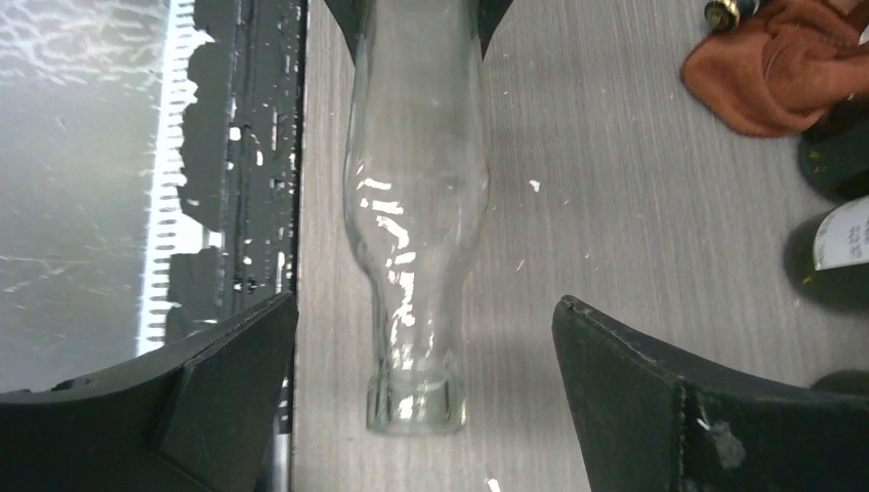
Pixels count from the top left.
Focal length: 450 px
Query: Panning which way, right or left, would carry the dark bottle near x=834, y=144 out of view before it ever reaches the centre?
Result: left
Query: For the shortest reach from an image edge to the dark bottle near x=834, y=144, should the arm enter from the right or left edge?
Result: right
